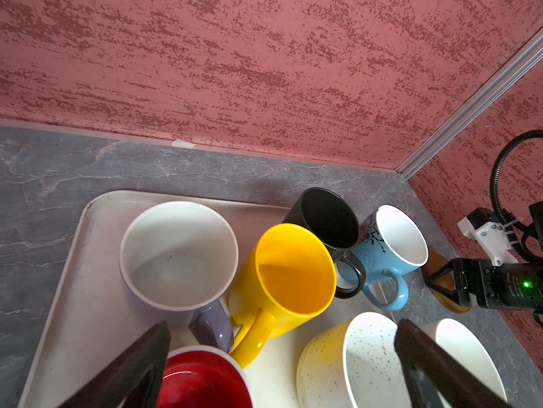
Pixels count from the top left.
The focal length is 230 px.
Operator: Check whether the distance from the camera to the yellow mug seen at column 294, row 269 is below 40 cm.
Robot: Yes
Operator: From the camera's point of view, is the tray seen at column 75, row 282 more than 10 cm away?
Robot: Yes
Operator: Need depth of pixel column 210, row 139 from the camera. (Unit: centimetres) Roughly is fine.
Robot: 41 cm, roughly.
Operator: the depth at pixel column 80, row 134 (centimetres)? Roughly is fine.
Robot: The camera is 32 cm from pixel column 80, row 134.
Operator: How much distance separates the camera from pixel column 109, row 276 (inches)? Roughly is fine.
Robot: I'd estimate 9 in.
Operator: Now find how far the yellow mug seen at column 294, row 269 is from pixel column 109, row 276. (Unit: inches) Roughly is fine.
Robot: Roughly 7 in in a straight line.
